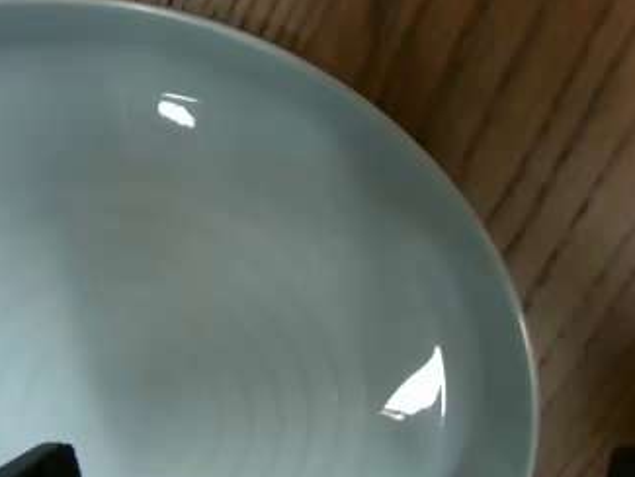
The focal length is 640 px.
Estimate the camera's range to pixel (153, 466). Use centimetres. Roughly is fine. Format: JSON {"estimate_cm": 16}
Quick one: depth of pixel (508, 270) in centimetres? Roughly is fine. Format: JSON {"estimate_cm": 15}
how far away is pixel (522, 75) from the camera in this shot
Use centimetres. Roughly is fine. Format: JSON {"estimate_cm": 13}
